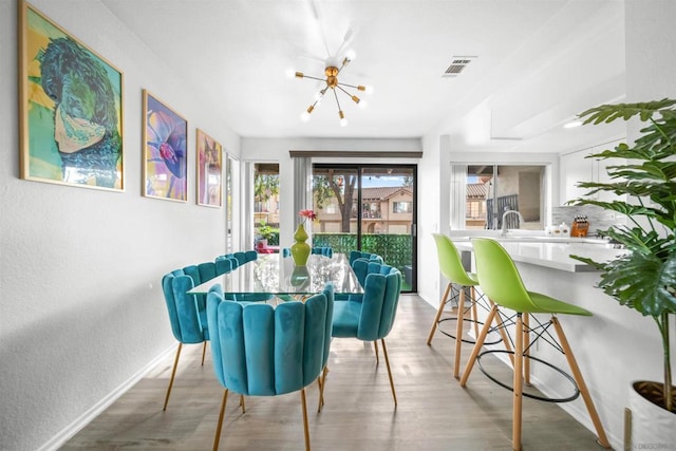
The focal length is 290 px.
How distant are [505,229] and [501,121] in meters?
1.81

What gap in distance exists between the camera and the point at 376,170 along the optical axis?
4.91m

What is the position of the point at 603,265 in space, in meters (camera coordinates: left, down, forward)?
(-1.10, 0.17, 1.21)

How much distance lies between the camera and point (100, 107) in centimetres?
179

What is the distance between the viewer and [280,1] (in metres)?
1.79

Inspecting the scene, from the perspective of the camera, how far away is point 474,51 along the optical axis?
231 cm

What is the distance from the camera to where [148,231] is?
2.29 meters

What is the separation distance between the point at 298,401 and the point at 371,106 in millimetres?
3026

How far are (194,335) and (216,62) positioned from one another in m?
2.17

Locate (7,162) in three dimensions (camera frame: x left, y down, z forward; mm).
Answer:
(1462, -281, 1300)

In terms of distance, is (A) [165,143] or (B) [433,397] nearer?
(B) [433,397]

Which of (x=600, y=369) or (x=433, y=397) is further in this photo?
(x=433, y=397)

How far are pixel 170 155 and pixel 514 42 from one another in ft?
9.56

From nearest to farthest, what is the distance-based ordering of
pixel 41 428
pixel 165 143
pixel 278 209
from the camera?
pixel 41 428, pixel 165 143, pixel 278 209

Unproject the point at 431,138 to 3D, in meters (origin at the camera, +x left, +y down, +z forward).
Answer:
(-1.36, -1.26, 4.28)

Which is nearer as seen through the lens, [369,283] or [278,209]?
[369,283]

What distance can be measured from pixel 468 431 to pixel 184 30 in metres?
3.15

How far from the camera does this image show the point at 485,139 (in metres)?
3.71

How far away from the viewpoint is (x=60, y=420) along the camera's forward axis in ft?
5.11

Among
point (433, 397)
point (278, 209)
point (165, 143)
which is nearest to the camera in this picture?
point (433, 397)

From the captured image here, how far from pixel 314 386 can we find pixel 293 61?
2.55 metres

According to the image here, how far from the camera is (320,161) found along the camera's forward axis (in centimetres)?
482

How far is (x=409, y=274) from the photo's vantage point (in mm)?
4965
